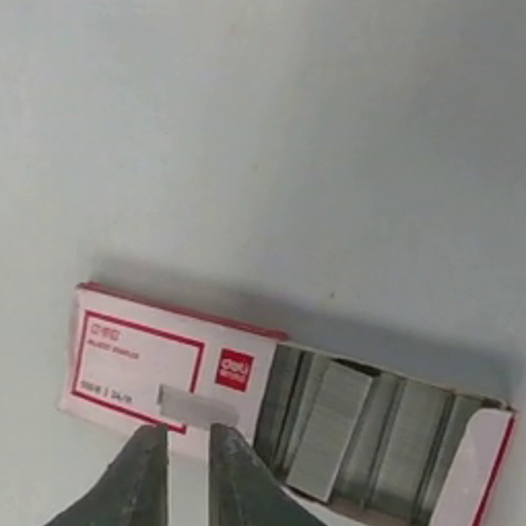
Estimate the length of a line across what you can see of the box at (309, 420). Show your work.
Actual size ≈ 12.3 cm
Opposite edges: (71, 336), (493, 486)
Size in the image = √((493 - 71)² + (486 - 336)²) = 448 px
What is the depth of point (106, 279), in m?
0.246
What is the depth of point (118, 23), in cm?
24.2
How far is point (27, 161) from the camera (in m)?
0.261
